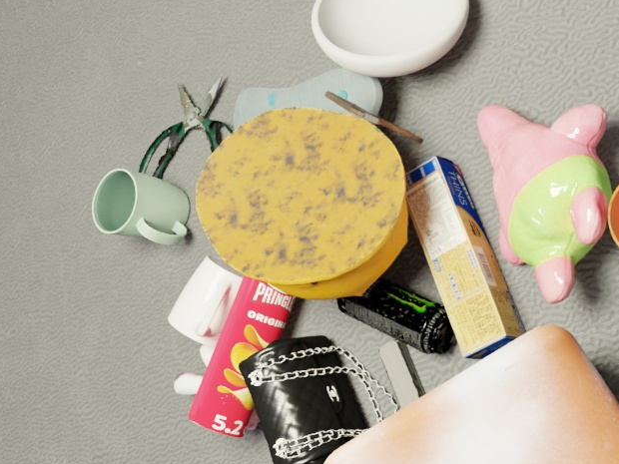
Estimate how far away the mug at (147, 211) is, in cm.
118.4
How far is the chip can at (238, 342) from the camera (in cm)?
105.0
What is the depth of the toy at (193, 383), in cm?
109.6
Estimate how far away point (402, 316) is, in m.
0.952
